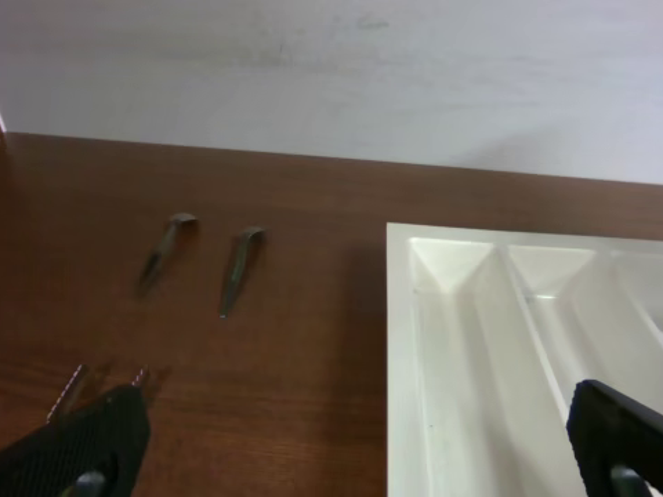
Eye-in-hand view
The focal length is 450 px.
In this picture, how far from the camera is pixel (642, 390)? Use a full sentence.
In camera coordinates, pixel (642, 390) has a depth of 26.4 centimeters.
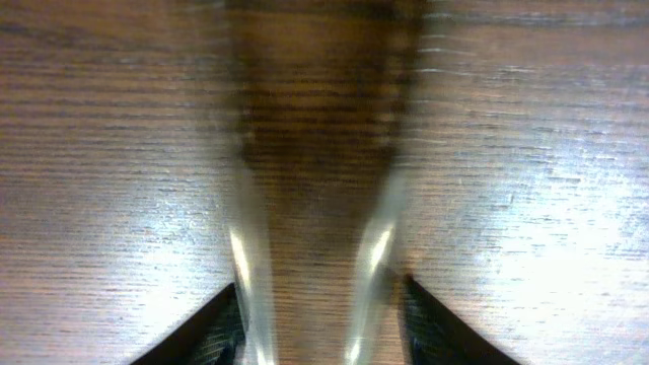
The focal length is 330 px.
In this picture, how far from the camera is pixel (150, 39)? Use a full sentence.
In camera coordinates, pixel (150, 39) has a depth of 6.7 centimeters.
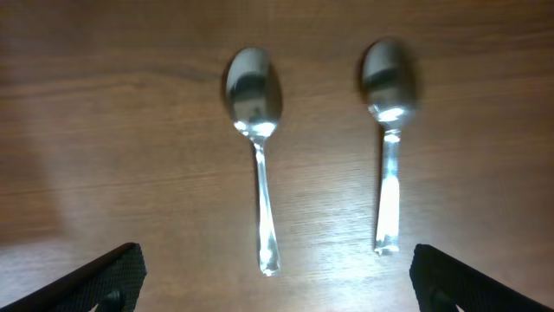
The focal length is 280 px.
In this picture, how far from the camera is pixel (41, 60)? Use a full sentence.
In camera coordinates, pixel (41, 60) has a depth of 19.6 centimeters.
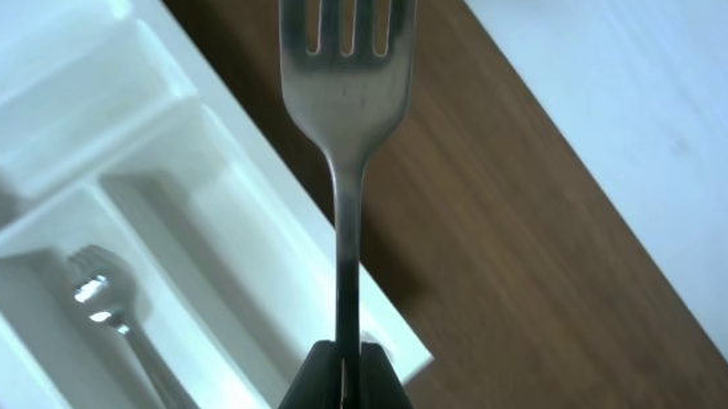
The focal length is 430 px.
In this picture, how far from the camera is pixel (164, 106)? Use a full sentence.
In camera coordinates, pixel (164, 106) has a depth of 36.2 centimeters.
